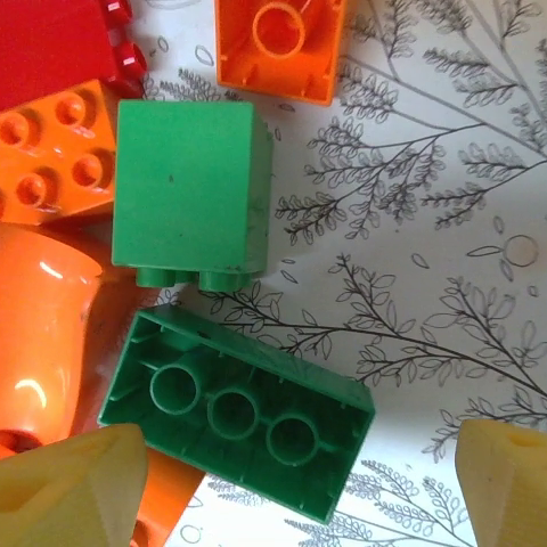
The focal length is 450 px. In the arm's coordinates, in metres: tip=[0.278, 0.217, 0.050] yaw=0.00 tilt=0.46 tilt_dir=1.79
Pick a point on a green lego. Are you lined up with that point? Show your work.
Green lego: pixel (218, 399)
Where the gripper would land: (308, 417)
Error right in the image ≈ -0.022 m
Error up in the image ≈ 0.004 m
Image right, in the arm's axes = (cos(yaw), sin(yaw)) = (cos(0.00), sin(0.00)) = (1.000, 0.000)
Image up, in the arm's axes = (-sin(yaw), cos(yaw)) = (0.000, 1.000)
Move = error right × image right + error up × image up = -0.022 × (1.000, 0.000) + 0.004 × (0.000, 1.000) = (-0.022, 0.004) m
New position = tip + move = (0.278, 0.217) + (-0.022, 0.004) = (0.256, 0.221) m
Length of the move = √((-0.022)² + 0.004²) = 0.022 m
Lined up (within 0.02 m)? 0.022 ≥ 0.02, so no
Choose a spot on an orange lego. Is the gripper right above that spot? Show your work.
Orange lego: pixel (278, 46)
Where the gripper would land: (308, 417)
Error right in the image ≈ -0.006 m
Error up in the image ≈ 0.094 m
Image right, in the arm's axes = (cos(yaw), sin(yaw)) = (cos(0.00), sin(0.00)) = (1.000, 0.000)
Image up, in the arm's axes = (-sin(yaw), cos(yaw)) = (0.000, 1.000)
Move = error right × image right + error up × image up = -0.006 × (1.000, 0.000) + 0.094 × (0.000, 1.000) = (-0.006, 0.094) m
New position = tip + move = (0.278, 0.217) + (-0.006, 0.094) = (0.272, 0.311) m
Length of the move = √((-0.006)² + 0.094²) = 0.094 m
Lined up (within 0.02 m)? 0.094 ≥ 0.02, so no
